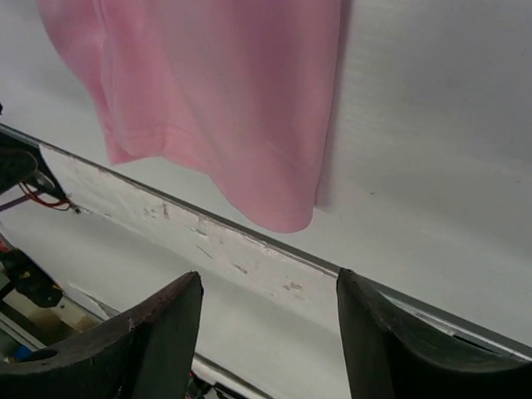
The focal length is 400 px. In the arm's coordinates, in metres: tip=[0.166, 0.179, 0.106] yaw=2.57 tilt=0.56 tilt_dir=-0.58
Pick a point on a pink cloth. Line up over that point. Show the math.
Pink cloth: pixel (207, 75)
Where the gripper would land: (362, 153)
Error right in the picture ≈ -0.072 m
Error up in the picture ≈ 0.031 m
Picture right, in the arm's axes = (cos(yaw), sin(yaw)) = (cos(2.57), sin(2.57)) = (-0.841, 0.541)
Picture up, in the arm's axes = (-sin(yaw), cos(yaw)) = (-0.541, -0.841)
Move = error right × picture right + error up × picture up = -0.072 × (-0.841, 0.541) + 0.031 × (-0.541, -0.841) = (0.044, -0.065) m
New position = tip + move = (0.166, 0.179) + (0.044, -0.065) = (0.210, 0.114) m
Distance to move = √(0.044² + (-0.065)²) = 0.078 m
Already lined up (within 0.02 m)? 0.078 ≥ 0.02, so no
